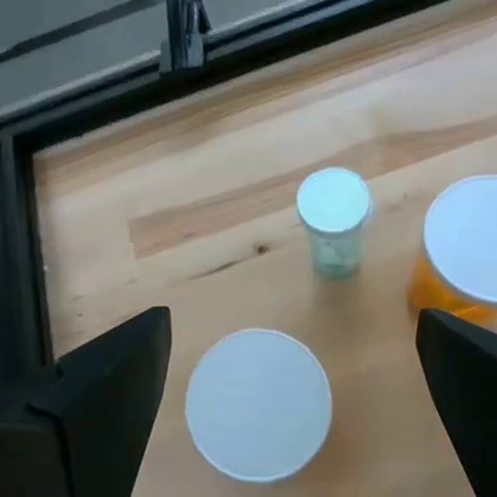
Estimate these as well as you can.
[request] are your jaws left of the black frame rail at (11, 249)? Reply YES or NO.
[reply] NO.
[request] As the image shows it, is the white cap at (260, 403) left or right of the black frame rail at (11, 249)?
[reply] right
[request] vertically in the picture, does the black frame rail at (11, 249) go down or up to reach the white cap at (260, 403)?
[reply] down
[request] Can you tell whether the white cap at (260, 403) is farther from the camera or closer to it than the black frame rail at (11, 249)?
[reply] closer
